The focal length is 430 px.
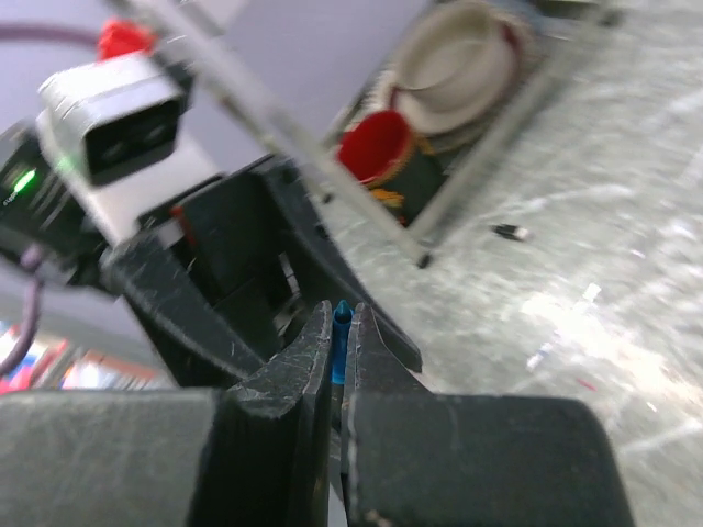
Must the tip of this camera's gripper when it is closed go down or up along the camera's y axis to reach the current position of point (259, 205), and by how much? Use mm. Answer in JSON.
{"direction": "up", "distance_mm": 46}

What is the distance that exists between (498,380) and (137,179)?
14.10 inches

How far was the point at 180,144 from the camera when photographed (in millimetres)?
206

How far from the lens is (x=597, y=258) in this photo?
413mm

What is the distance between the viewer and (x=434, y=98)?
1.796ft

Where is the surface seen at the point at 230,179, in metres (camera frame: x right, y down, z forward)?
(-0.060, -0.038, 0.200)

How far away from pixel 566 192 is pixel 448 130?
0.17 m

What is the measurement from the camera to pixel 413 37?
602 millimetres

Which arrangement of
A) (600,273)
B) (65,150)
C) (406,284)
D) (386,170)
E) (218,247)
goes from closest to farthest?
(65,150) → (218,247) → (600,273) → (386,170) → (406,284)

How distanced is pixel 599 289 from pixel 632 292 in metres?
0.03

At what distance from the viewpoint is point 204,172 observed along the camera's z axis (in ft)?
0.68

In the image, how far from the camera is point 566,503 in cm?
2.9

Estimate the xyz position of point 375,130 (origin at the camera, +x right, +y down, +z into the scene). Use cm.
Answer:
(1.9, -16.0, 52.6)

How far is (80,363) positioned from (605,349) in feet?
3.88

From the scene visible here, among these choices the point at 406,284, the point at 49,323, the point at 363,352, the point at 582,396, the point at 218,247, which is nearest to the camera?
the point at 363,352

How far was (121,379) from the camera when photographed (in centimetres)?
90.3

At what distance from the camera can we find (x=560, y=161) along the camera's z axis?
1.609ft

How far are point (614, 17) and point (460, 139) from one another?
24.9 cm

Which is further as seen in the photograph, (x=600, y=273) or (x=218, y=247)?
(x=600, y=273)

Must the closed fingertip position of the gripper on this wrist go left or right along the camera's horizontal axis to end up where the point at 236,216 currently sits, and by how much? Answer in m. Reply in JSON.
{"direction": "left", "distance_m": 0.053}

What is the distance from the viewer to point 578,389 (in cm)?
36.9

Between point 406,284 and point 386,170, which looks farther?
point 406,284

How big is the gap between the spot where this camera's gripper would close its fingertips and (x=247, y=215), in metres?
0.09

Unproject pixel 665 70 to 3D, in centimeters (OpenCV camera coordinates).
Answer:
(33.2, -20.7, 46.4)

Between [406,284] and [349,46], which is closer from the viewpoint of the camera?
[406,284]

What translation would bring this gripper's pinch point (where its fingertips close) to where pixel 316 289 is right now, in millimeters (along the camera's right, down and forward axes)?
(-17, -4, 77)

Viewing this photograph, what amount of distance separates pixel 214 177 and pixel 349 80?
0.62m
